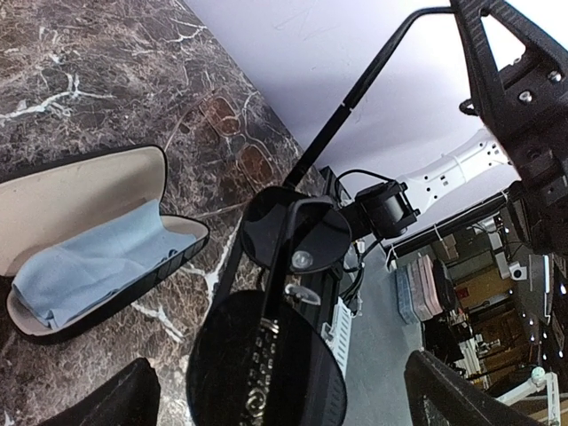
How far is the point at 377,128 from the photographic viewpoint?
633mm

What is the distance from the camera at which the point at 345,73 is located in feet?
1.93

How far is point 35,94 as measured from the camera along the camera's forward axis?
0.609ft

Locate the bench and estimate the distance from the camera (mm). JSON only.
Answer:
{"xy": [80, 80], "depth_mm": 232}

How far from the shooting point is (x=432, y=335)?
3066 millimetres

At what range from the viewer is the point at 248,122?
0.48m

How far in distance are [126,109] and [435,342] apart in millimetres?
3850

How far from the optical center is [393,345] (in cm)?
55.3

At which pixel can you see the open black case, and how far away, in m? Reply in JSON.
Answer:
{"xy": [89, 186], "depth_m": 0.177}

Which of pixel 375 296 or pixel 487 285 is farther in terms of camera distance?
pixel 487 285

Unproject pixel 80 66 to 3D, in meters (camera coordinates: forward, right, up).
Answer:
(0.237, -0.197, 0.149)

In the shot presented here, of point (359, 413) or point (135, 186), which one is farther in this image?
point (359, 413)

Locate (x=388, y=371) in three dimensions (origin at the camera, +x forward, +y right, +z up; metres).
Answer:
(0.482, 0.204, -0.287)

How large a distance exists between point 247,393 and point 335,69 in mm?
637

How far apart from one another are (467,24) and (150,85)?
0.32 meters

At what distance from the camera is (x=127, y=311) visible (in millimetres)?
191

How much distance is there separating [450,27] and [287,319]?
2.184 ft

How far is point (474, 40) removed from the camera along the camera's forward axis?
4.18 inches

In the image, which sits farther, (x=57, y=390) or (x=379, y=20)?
(x=379, y=20)

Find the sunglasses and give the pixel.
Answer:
[291, 232]
